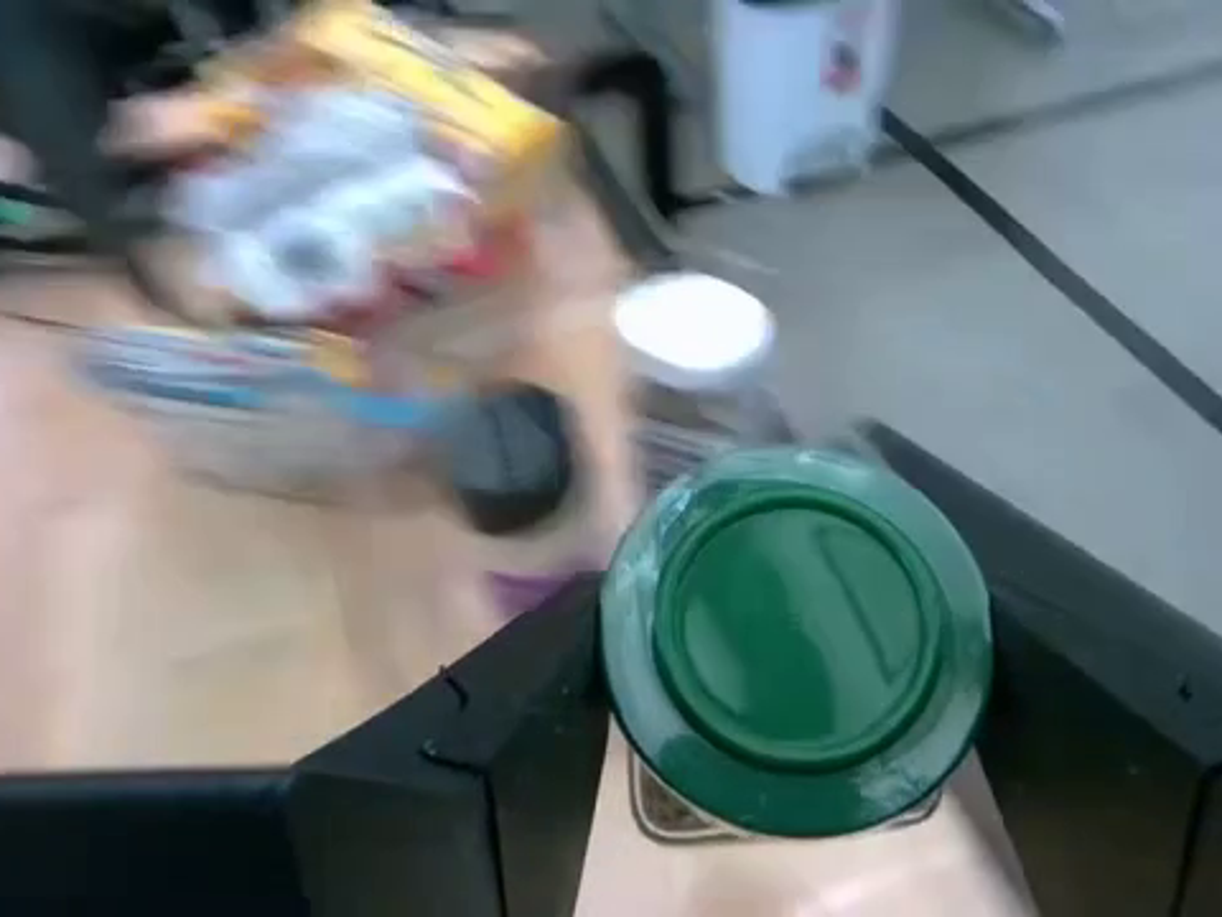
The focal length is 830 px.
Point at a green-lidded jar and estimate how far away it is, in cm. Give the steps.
Location: (793, 635)
Opposite edges: (792, 446), (799, 836)
Size in pixels = √((799 − 792)² + (836 − 446)²) = 390 px
True size ≈ 4.2 cm
Distance = focal length × true size / size in pixels = 830 × 4.2 / 390 = 8.9 cm
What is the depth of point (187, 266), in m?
0.349
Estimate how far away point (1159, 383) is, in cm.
159.1
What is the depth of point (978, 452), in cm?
149.2
